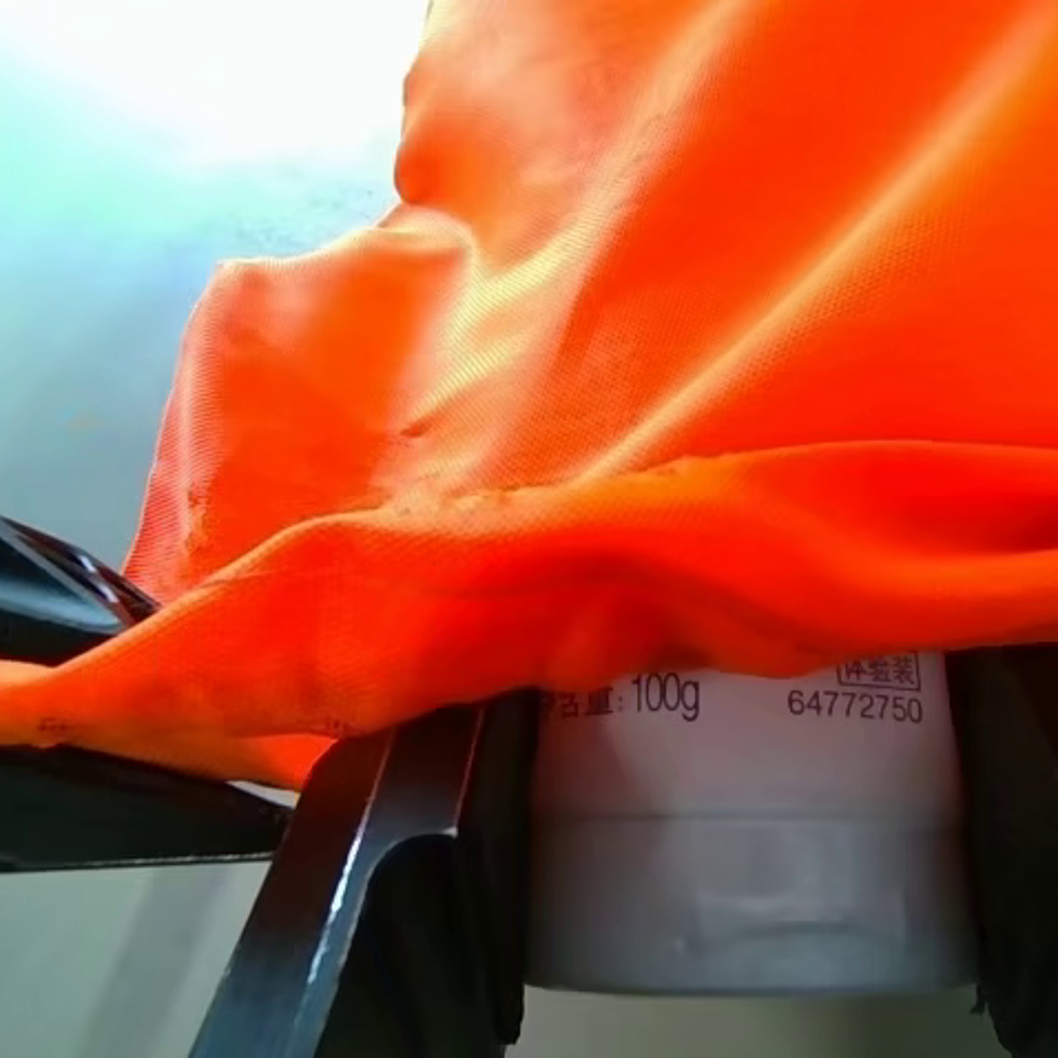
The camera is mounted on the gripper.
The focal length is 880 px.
Query: Can you estimate how wide the white tube actually is?
Result: The real width of the white tube is roughly 2.3cm.
Query: From the camera, how far is the white tube?
Result: The white tube is at a depth of 6.7cm.
Query: What's the span of the white tube along its longest direction?
Result: The real-world length of the white tube comes to approximately 3.6cm.
